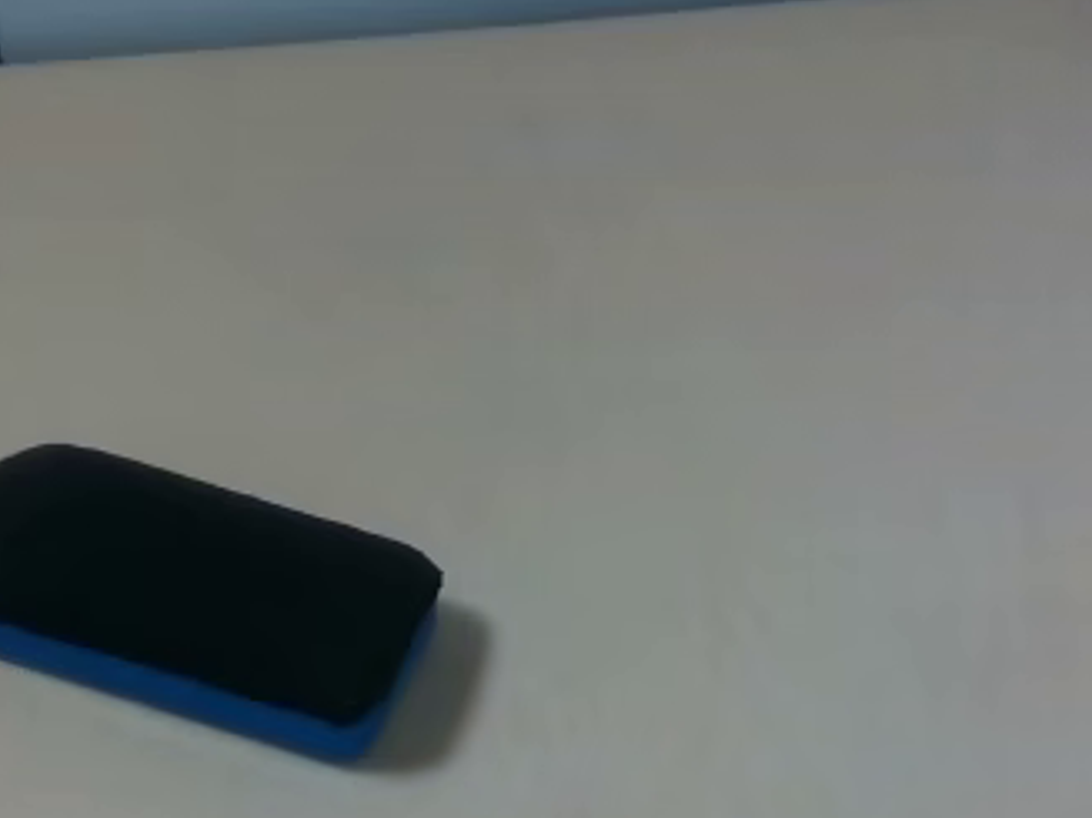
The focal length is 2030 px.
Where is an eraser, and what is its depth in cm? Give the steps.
Location: (192, 599)
Edges: (146, 707), (216, 484)
Size in pixels = √((216 - 146)² + (707 - 484)²) = 234 px
Real size ≈ 5.8 cm
Distance = focal length · real size / size in pixels = 2030 · 5.8 / 234 = 50.3 cm
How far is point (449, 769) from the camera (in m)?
0.476
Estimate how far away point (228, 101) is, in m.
0.655
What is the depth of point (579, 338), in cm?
58.1
